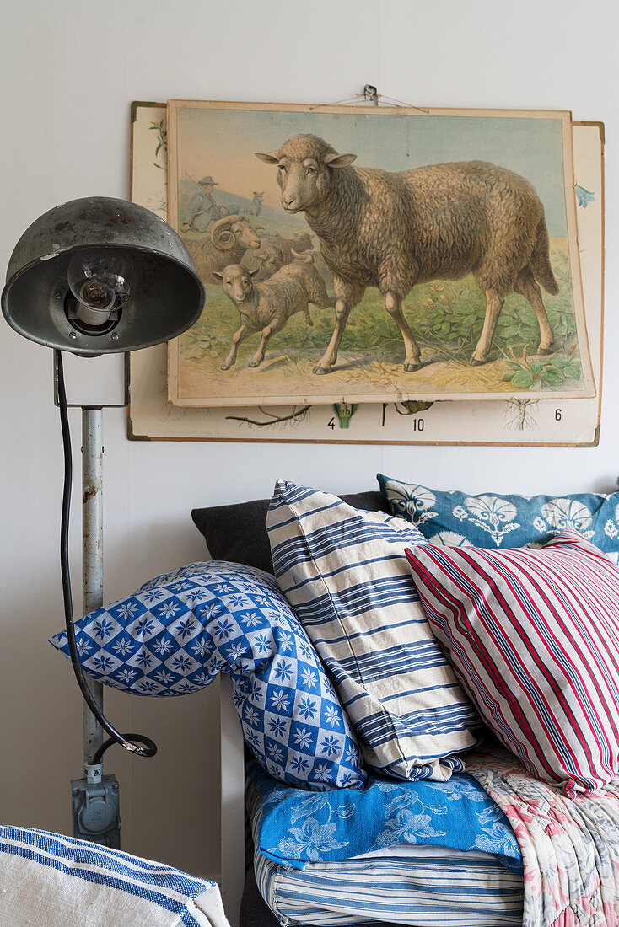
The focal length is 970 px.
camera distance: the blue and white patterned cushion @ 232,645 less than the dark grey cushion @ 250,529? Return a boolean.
True
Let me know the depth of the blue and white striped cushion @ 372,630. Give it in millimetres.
I'd say 1237 mm.
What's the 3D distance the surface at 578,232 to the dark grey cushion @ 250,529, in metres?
My estimate is 0.816 m.
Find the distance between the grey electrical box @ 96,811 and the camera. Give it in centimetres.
Depth: 120.6 cm.
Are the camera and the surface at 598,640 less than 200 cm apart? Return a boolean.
True
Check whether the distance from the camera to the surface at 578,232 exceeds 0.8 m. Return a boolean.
True
